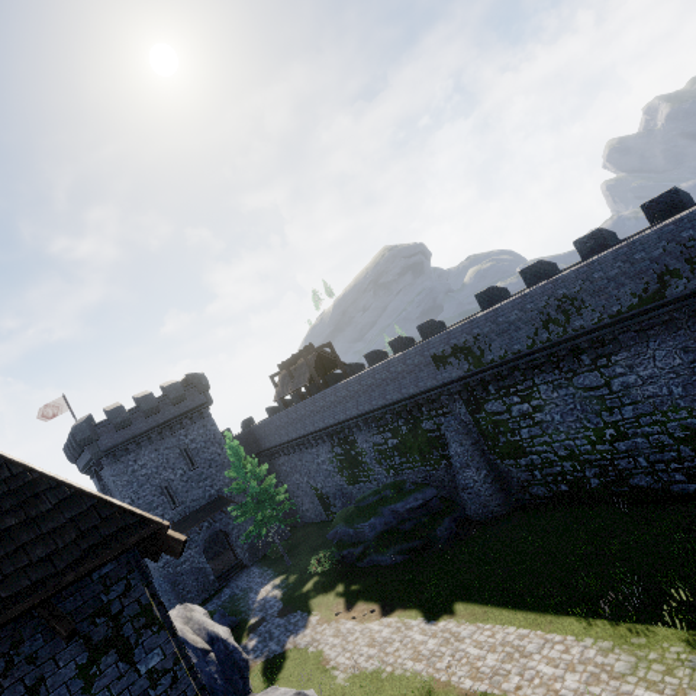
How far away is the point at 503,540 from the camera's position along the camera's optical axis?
75.1 feet

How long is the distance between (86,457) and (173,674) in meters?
36.5

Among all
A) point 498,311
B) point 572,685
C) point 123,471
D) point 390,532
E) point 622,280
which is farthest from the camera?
point 123,471

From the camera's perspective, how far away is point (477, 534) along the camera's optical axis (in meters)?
24.6

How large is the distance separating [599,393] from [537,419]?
3338 millimetres

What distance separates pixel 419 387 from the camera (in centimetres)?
2779

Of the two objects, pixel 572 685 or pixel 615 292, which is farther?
pixel 615 292

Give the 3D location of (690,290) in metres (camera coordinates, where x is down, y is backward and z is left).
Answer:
(-1.87, -17.57, -11.82)

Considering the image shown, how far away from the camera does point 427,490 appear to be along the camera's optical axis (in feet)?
91.3

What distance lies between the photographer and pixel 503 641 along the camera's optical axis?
16.0 meters

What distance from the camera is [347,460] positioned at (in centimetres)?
3619

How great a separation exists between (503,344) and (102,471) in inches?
1288

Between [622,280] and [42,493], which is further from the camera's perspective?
[622,280]

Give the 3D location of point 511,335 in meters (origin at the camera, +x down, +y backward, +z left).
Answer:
(-0.43, -22.77, -7.54)

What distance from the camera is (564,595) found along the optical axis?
17121mm

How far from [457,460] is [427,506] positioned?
348 cm

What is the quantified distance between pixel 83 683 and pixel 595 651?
14.3m

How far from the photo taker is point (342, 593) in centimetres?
2509

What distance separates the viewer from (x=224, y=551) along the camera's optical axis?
145ft

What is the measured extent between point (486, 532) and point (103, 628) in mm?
21924

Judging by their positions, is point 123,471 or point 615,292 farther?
point 123,471

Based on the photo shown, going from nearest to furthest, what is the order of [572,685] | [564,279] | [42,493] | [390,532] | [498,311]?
1. [42,493]
2. [572,685]
3. [564,279]
4. [498,311]
5. [390,532]

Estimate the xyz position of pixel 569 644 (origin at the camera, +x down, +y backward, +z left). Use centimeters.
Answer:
(930, -1464, -680)
